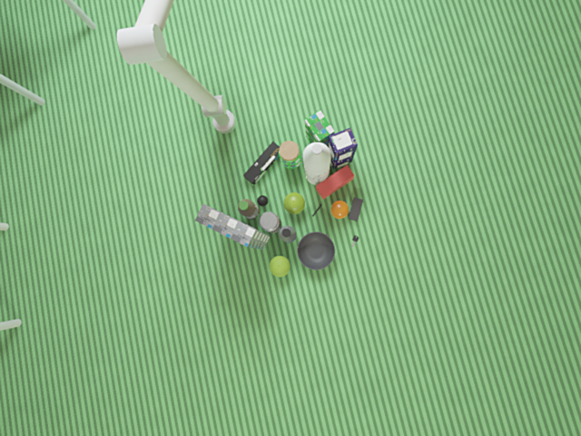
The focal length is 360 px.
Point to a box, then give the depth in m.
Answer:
(262, 163), 1.332 m

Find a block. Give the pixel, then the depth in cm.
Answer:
(355, 209), 130.7 cm

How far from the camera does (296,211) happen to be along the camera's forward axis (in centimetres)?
128.3

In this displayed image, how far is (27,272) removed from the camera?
1393mm

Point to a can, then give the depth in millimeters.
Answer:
[270,222], 1221 millimeters

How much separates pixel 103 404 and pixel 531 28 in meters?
2.13

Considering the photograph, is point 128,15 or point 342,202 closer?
point 342,202

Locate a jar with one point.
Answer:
[290,154]

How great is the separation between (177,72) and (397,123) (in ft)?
2.76

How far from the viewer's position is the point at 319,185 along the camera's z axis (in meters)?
1.28

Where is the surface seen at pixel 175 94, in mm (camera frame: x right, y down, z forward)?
(-460, -493, 1432)

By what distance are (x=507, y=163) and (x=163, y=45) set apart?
120.9 centimetres

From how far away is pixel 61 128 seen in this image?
145.3 cm

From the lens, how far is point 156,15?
0.72 metres

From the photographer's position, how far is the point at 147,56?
2.298 feet

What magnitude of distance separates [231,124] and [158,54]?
0.67 m

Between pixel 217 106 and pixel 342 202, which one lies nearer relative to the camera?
pixel 217 106

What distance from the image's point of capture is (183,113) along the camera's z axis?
55.93 inches

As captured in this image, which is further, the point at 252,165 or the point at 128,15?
the point at 128,15

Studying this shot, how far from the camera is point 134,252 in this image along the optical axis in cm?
137.1

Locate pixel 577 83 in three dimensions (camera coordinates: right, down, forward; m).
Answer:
(1.060, -0.497, 1.318)
